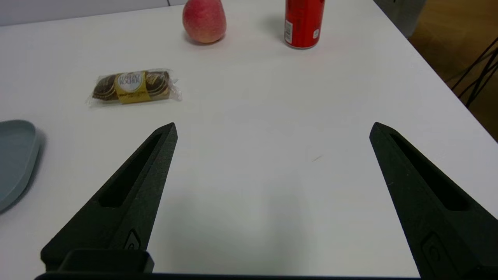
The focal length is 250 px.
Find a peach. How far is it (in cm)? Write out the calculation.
Position in the image: (204, 20)
Opposite edges: (183, 21), (225, 21)
Apparent span = 225 - 183 = 42 px
Actual span ~ 6.8 cm
Depth = focal length * actual span / apparent span = 250 * 6.8 / 42 = 40.5 cm
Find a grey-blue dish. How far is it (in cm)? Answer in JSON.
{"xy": [20, 136], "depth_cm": 32.4}
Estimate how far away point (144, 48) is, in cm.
43.9
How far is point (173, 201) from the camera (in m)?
0.267
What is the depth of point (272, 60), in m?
0.398
